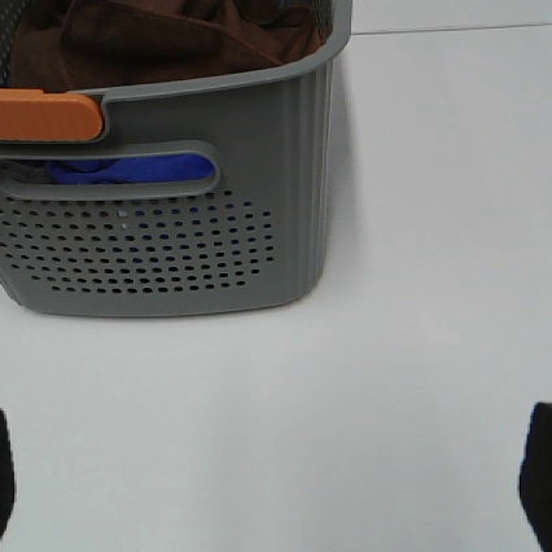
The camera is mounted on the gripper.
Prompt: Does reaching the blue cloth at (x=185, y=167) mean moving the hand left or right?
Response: Left.

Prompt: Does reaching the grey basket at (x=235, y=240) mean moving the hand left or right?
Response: Left.

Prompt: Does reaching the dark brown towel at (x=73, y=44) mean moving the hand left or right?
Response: Left.

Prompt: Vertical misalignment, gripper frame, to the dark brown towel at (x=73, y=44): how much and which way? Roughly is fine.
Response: 3 inches up.

